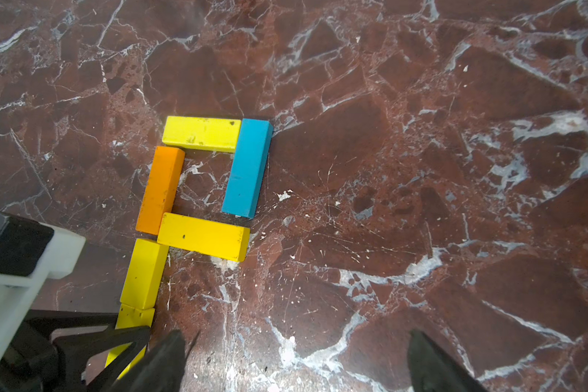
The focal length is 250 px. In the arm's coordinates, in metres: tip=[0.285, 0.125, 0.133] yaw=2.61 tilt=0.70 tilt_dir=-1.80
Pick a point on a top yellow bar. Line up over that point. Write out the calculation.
Top yellow bar: at (201, 133)
Spot straight below the gripper: (331, 292)
Gap right in the picture ≈ -0.130 m
Gap up in the picture ≈ 0.144 m
Picture right, in the arm's axes = (cos(yaw), sin(yaw)) = (cos(2.61), sin(2.61)) = (-0.862, 0.507)
Picture up, in the arm's axes = (-sin(yaw), cos(yaw)) = (-0.507, -0.862)
Move = gap right * picture right + gap up * picture up = -0.130 * (-0.862, 0.507) + 0.144 * (-0.507, -0.862) = (0.039, -0.190) m
New position = tip + move = (0.285, 0.125) + (0.039, -0.190) = (0.324, -0.065) m
Distance to move = sqrt(0.039^2 + (-0.190)^2) = 0.194 m
Lined up before the move (within 0.02 m)? 0.194 >= 0.02, so no
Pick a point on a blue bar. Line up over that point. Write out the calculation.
Blue bar: at (247, 168)
Spot straight below the gripper: (331, 292)
Gap right in the picture ≈ -0.077 m
Gap up in the picture ≈ 0.105 m
Picture right, in the arm's axes = (cos(yaw), sin(yaw)) = (cos(2.61), sin(2.61)) = (-0.862, 0.507)
Picture up, in the arm's axes = (-sin(yaw), cos(yaw)) = (-0.507, -0.862)
Move = gap right * picture right + gap up * picture up = -0.077 * (-0.862, 0.507) + 0.105 * (-0.507, -0.862) = (0.013, -0.130) m
New position = tip + move = (0.285, 0.125) + (0.013, -0.130) = (0.298, -0.005) m
Distance to move = sqrt(0.013^2 + (-0.130)^2) = 0.131 m
Lined up before the move (within 0.02 m)? 0.131 >= 0.02, so no
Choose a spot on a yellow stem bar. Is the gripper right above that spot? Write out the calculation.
Yellow stem bar: at (144, 273)
Spot straight below the gripper: (331, 292)
Gap right in the picture ≈ -0.181 m
Gap up in the picture ≈ 0.011 m
Picture right, in the arm's axes = (cos(yaw), sin(yaw)) = (cos(2.61), sin(2.61)) = (-0.862, 0.507)
Picture up, in the arm's axes = (-sin(yaw), cos(yaw)) = (-0.507, -0.862)
Move = gap right * picture right + gap up * picture up = -0.181 * (-0.862, 0.507) + 0.011 * (-0.507, -0.862) = (0.150, -0.101) m
New position = tip + move = (0.285, 0.125) + (0.150, -0.101) = (0.435, 0.024) m
Distance to move = sqrt(0.150^2 + (-0.101)^2) = 0.181 m
Lined up (within 0.02 m)? 0.181 >= 0.02, so no
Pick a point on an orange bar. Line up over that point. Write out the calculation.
Orange bar: at (161, 188)
Spot straight below the gripper: (331, 292)
Gap right in the picture ≈ -0.173 m
Gap up in the picture ≈ 0.091 m
Picture right, in the arm's axes = (cos(yaw), sin(yaw)) = (cos(2.61), sin(2.61)) = (-0.862, 0.507)
Picture up, in the arm's axes = (-sin(yaw), cos(yaw)) = (-0.507, -0.862)
Move = gap right * picture right + gap up * picture up = -0.173 * (-0.862, 0.507) + 0.091 * (-0.507, -0.862) = (0.103, -0.166) m
New position = tip + move = (0.285, 0.125) + (0.103, -0.166) = (0.388, -0.041) m
Distance to move = sqrt(0.103^2 + (-0.166)^2) = 0.195 m
Lined up before the move (within 0.02 m)? 0.195 >= 0.02, so no
